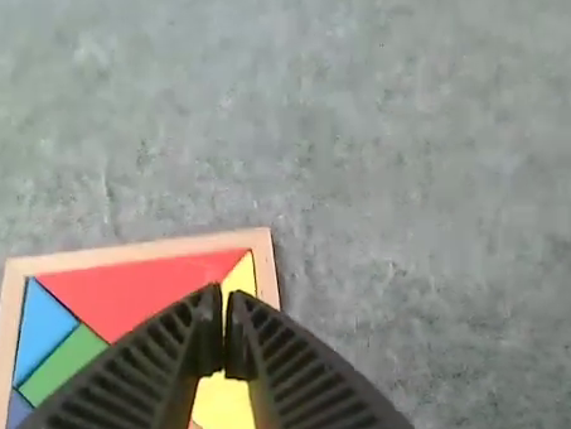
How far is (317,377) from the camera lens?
3.97 inches

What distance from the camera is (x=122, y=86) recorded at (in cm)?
31.2

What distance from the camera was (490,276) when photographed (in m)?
0.246

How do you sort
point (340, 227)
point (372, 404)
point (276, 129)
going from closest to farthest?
point (372, 404), point (340, 227), point (276, 129)

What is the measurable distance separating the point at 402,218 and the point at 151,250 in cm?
11.3

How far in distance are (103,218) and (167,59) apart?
0.345 ft

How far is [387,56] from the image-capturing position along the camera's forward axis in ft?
1.019

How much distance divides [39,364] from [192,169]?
0.366 ft

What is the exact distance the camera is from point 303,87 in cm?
30.3

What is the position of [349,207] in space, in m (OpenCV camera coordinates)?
(0.030, -0.003, 0.266)

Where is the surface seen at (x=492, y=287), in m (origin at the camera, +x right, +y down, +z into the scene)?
(0.085, 0.030, 0.244)

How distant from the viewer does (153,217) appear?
268 mm

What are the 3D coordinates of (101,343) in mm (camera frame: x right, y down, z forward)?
(-75, 52, 229)

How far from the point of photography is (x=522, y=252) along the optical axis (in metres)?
0.251

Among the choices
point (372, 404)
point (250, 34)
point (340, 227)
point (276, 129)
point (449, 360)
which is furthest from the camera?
point (250, 34)

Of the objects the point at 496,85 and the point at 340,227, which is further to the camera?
the point at 496,85

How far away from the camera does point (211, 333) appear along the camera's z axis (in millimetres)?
116

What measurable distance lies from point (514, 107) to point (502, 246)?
0.254 ft

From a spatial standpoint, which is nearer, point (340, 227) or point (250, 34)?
point (340, 227)

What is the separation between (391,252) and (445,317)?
35 mm

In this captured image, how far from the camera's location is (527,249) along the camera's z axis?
9.91 inches

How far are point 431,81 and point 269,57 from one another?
0.287 feet

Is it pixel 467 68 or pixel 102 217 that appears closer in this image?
pixel 102 217
